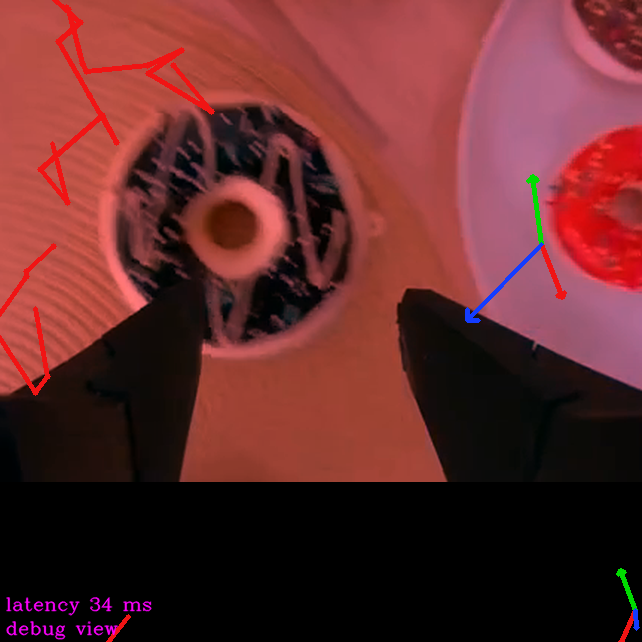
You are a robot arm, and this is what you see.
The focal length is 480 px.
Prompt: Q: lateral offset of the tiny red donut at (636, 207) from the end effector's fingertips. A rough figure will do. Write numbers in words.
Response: Right ten centimetres.

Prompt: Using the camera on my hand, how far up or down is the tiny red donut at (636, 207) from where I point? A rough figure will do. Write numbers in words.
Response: Up one centimetre.

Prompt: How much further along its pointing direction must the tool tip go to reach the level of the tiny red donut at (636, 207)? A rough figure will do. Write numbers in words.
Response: Four centimetres.

